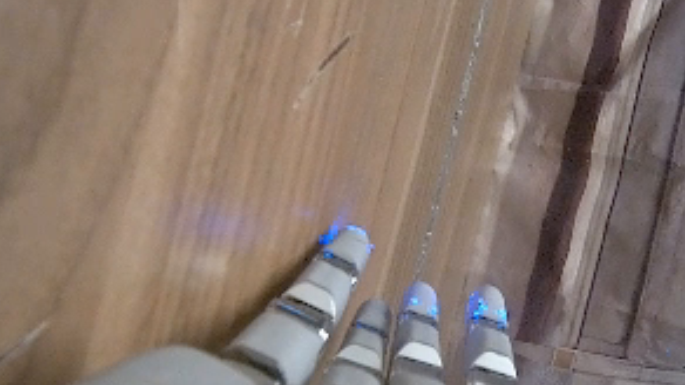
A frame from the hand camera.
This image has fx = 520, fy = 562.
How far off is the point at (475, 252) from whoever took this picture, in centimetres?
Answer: 57.8
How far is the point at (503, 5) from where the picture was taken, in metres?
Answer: 0.430
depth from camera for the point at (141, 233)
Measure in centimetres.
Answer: 11.7
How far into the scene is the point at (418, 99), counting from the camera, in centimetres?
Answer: 26.9
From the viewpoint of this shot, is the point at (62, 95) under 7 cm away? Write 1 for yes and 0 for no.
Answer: 0
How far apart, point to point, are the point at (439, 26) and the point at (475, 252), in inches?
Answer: 13.7
